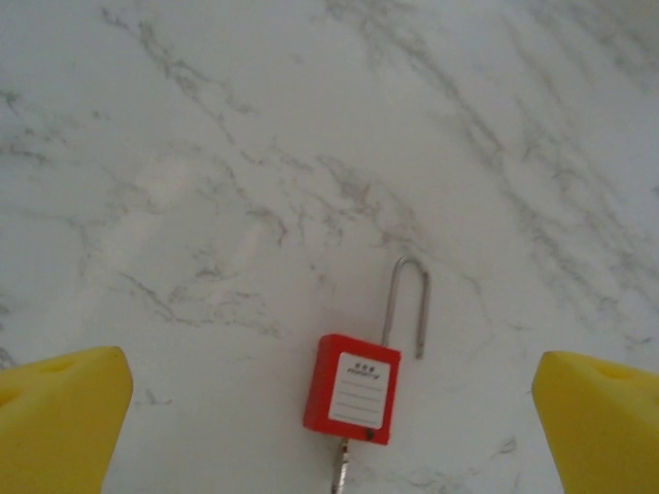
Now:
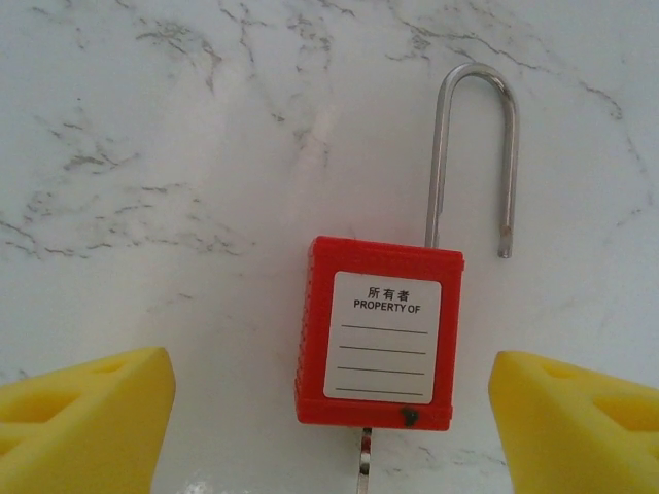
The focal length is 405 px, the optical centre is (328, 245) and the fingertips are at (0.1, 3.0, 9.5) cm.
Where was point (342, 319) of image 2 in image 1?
[341, 377]
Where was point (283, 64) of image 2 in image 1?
[318, 239]
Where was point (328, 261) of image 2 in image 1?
[338, 346]
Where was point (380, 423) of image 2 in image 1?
[354, 436]
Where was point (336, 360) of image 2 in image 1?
[336, 399]
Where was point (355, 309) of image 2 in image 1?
[348, 373]
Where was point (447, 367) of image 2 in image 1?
[389, 410]
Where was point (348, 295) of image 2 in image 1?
[345, 365]
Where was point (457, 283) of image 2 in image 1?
[397, 367]
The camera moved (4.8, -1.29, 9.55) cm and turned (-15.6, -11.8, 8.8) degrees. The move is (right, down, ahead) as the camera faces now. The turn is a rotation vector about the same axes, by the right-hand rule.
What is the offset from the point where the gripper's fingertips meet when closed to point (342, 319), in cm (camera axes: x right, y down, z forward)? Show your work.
Same point in image 1: (341, 377)
Lens distortion: small
Corrected for the turn = (341, 377) rotated by (15.6, 11.8, -8.8) degrees = (435, 255)
Shift in x = 435 - 342 = 93 px
Pixels from centre = 435 - 328 = 107 px
Depth = (focal length * move right - pixels from centre * move ahead) / shift = (405 * 4.8 - 107 * 9.55) / 93 = (1944 - 1021.85) / 93 = 922.15 / 93 = 9.9 cm
Right of the camera = (x - centre x) * depth / focal length = (342 - 328) * 9.9 / 405 = 0.3 cm
Down from the camera = (y - centre y) * depth / focal length = (319 - 245) * 9.9 / 405 = 1.8 cm
Offset = (right, down, depth) - fingertips = (0.3, 1.8, 9.9) - (0.1, 3.0, 9.5) = (0.2, -1.2, 0.4) cm
Between the fingers? maybe
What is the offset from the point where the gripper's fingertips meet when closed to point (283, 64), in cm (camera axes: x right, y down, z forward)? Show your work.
Same point in image 1: (318, 239)
Lens distortion: small
Corrected for the turn = (318, 239) rotated by (15.6, 11.8, -8.8) degrees = (394, 119)
Shift in x = 394 - 283 = 111 px
Pixels from centre = 394 - 328 = 66 px
Depth = (focal length * move right - pixels from centre * move ahead) / shift = (405 * 4.8 - 66 * 9.55) / 111 = (1944 - 630.3) / 111 = 1313.7 / 111 = 11.8 cm
Right of the camera = (x - centre x) * depth / focal length = (283 - 328) * 11.8 / 405 = -1.3 cm
Down from the camera = (y - centre y) * depth / focal length = (64 - 245) * 11.8 / 405 = -5.3 cm
Offset = (right, down, depth) - fingertips = (-1.3, -5.3, 11.8) - (0.1, 3.0, 9.5) = (-1.4, -8.3, 2.3) cm
Between the fingers? no
